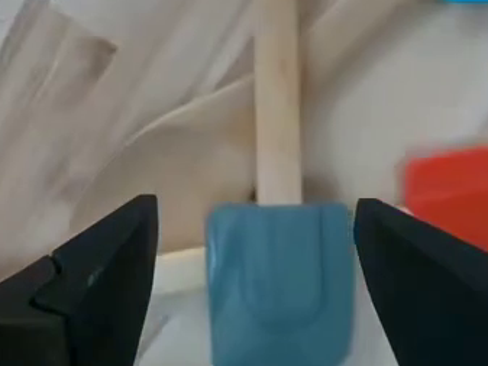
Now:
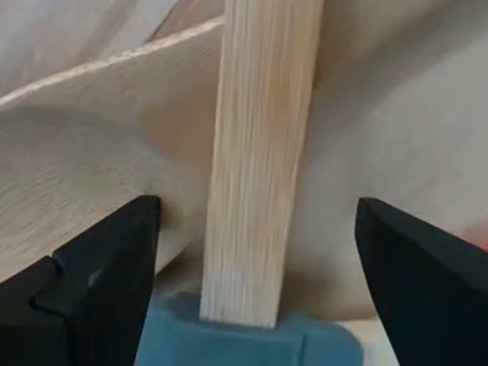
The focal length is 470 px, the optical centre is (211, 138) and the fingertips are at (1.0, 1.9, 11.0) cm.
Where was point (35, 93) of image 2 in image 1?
[164, 121]
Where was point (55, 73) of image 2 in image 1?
[173, 109]
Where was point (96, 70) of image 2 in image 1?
[196, 102]
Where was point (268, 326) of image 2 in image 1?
[298, 203]
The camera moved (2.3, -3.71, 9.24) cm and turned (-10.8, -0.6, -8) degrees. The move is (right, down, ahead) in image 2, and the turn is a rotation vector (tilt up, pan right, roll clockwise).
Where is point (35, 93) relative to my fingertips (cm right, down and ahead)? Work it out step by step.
Same point in image 1: (164, 121)
Lens distortion: small
Corrected for the turn = (164, 121) rotated by (10.8, 0.6, 8) degrees = (177, 25)
Disparity in x = 177 − 35 = 142 px
Pixels from centre = 177 − 211 = -34 px
Depth = (focal length × move right − pixels from centre × move ahead) / disparity = (470 × 2.3 − (-34) × 9.24) / 142 = (1081 − (-314.16)) / 142 = 1395.16 / 142 = 9.8 cm
Right of the camera = (x − centre x) × depth / focal length = (35 − 211) × 9.8 / 470 = -3.7 cm
Down from the camera = (y − centre y) × depth / focal length = (93 − 138) × 9.8 / 470 = -0.9 cm
From the fingertips = (right, down, depth) − fingertips = (-3.7, -0.9, 9.8) − (1.0, 1.9, 11.0) = (-4.7, -2.8, -1.2) cm
Between the fingers? no
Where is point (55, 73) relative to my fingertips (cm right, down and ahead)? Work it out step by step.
Same point in image 1: (173, 109)
Lens distortion: small
Corrected for the turn = (173, 109) rotated by (10.8, 0.6, 8) degrees = (188, 13)
Disparity in x = 188 − 55 = 133 px
Pixels from centre = 188 − 211 = -23 px
Depth = (focal length × move right − pixels from centre × move ahead) / disparity = (470 × 2.3 − (-23) × 9.24) / 133 = (1081 − (-212.52)) / 133 = 1293.52 / 133 = 9.7 cm
Right of the camera = (x − centre x) × depth / focal length = (55 − 211) × 9.7 / 470 = -3.2 cm
Down from the camera = (y − centre y) × depth / focal length = (73 − 138) × 9.7 / 470 = -1.3 cm
From the fingertips = (right, down, depth) − fingertips = (-3.2, -1.3, 9.7) − (1.0, 1.9, 11.0) = (-4.2, -3.2, -1.3) cm
Between the fingers? no
